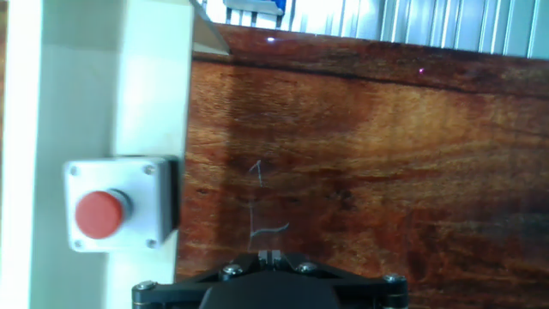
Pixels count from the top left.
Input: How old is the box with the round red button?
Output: I can't tell its age from what I see.
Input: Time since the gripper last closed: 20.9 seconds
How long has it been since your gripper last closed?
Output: It has been 20.9 seconds since my gripper last closed.
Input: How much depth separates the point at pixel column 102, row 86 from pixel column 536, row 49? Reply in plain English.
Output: 25.7 cm farther.
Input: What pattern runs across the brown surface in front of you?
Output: Streaky wood grain
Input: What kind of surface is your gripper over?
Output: It is over a reddish-brown wooden surface.
